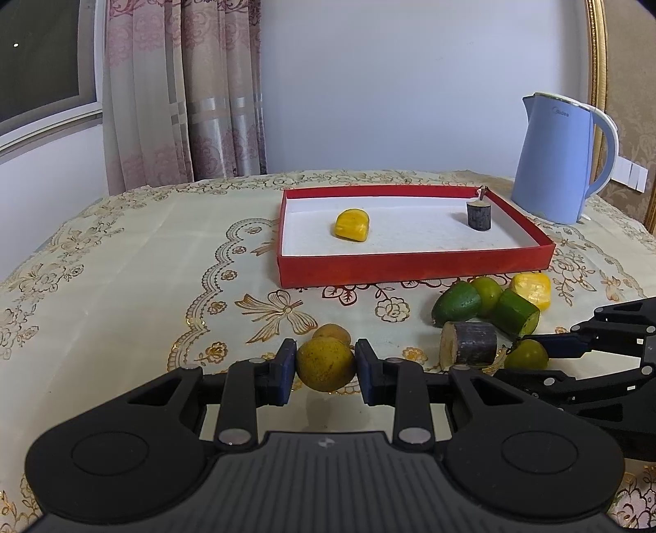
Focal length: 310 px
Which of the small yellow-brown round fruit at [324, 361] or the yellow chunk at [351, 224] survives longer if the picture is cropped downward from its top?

the small yellow-brown round fruit

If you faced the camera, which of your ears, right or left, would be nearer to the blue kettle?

left

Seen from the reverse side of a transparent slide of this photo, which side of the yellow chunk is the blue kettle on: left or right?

left

